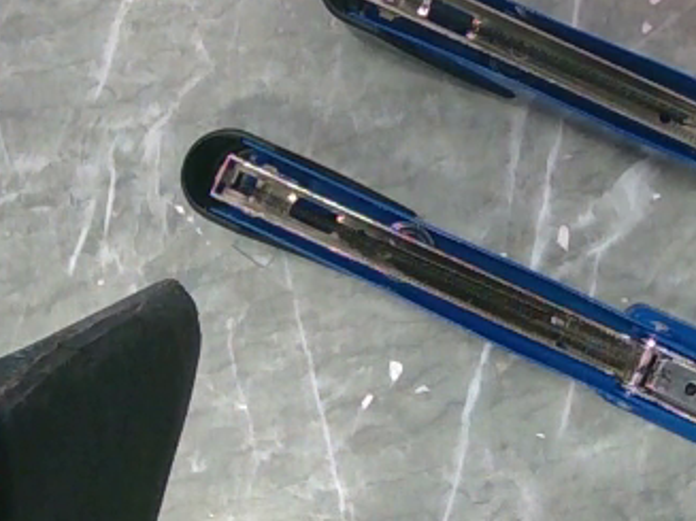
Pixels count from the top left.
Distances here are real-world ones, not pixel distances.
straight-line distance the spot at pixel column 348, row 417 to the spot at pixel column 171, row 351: 158 mm
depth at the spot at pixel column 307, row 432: 298 mm
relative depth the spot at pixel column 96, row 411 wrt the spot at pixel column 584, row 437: -169 mm
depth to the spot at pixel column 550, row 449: 289 mm
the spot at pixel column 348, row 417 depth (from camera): 296 mm
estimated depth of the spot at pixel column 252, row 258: 296 mm
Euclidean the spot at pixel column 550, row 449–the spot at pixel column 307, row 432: 76 mm
